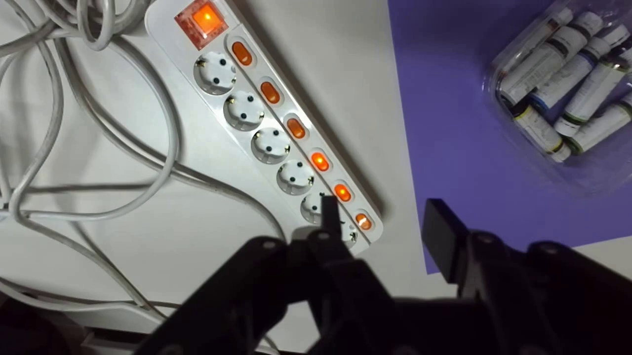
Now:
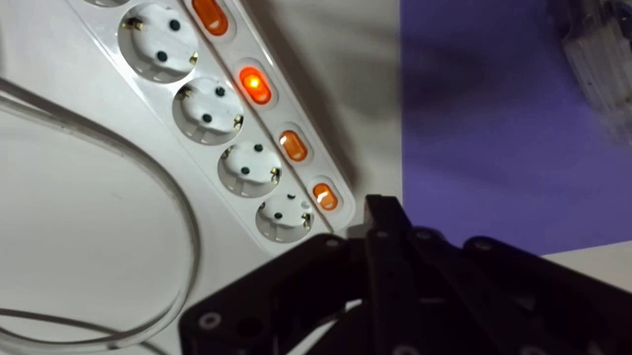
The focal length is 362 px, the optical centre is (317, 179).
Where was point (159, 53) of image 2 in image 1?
[267, 147]
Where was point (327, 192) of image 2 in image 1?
[364, 219]
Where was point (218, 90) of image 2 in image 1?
[298, 163]
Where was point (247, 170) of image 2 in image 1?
[315, 207]
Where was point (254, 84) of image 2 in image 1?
[319, 160]
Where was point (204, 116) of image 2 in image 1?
[291, 178]
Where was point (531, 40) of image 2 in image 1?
[486, 117]
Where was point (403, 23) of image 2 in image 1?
[403, 116]
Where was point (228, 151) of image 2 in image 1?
[305, 197]
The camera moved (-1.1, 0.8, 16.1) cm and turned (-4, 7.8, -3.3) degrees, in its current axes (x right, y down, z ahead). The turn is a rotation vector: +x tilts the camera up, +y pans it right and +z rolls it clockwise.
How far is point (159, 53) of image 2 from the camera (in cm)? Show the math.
Same point in image 1: (267, 147)
Lens distortion: small
Corrected for the turn = (267, 147) rotated by (4, -7.8, 3.3) degrees = (218, 116)
Disparity in y = 116 − 53 = 63 px
Pixels from centre = 116 − 179 = -63 px
Depth = (focal length × move down − pixels from centre × move ahead) ÷ disparity = (362 × 0.8 − (-63) × 16.1) ÷ 63 = (289.6 − (-1014.3)) ÷ 63 = 1303.9 ÷ 63 = 20.7 cm
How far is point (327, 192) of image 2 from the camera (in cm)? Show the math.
Same point in image 1: (364, 219)
Lens distortion: small
Corrected for the turn = (364, 219) rotated by (4, -7.8, 3.3) degrees = (313, 195)
Disparity in x = 313 − 327 = -14 px
Pixels from centre = 313 − 317 = -4 px
Depth = (focal length × move right − pixels from centre × move ahead) ÷ disparity = (362 × (-1.1) − (-4) × 16.1) ÷ (-14) = (-398.2 − (-64.4)) ÷ (-14) = -333.8 ÷ (-14) = 23.8 cm
